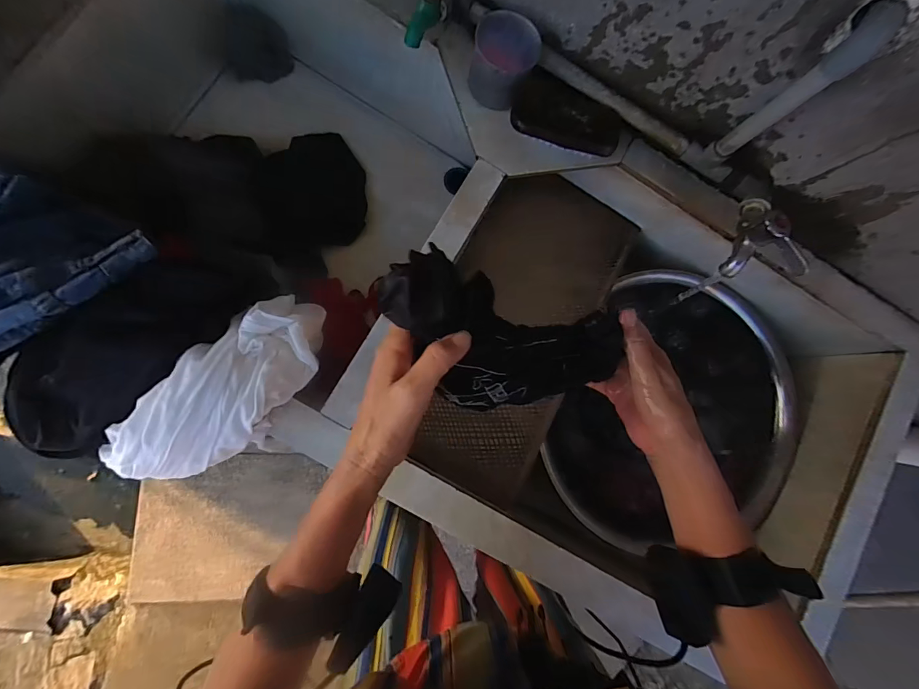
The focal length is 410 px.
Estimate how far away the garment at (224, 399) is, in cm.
39.3
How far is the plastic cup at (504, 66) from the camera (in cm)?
45.2
